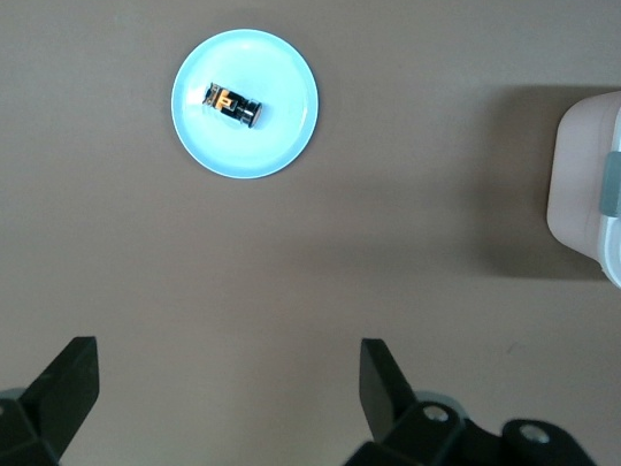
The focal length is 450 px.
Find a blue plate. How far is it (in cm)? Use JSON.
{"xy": [248, 62], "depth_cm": 56.8}
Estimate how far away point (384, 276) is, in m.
0.609
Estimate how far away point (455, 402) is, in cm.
63.3
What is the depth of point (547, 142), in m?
0.578
